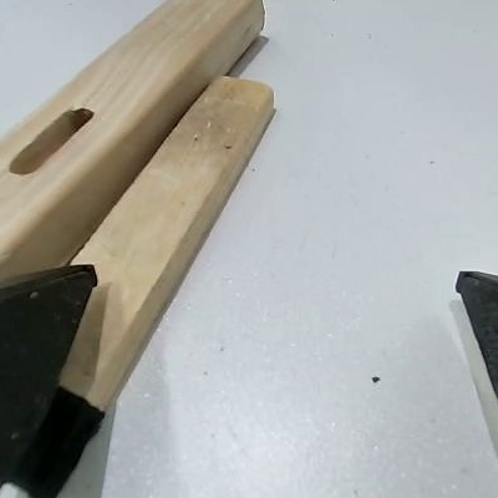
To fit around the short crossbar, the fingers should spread 2.8 centimetres.
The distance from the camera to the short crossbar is 11.1 centimetres.
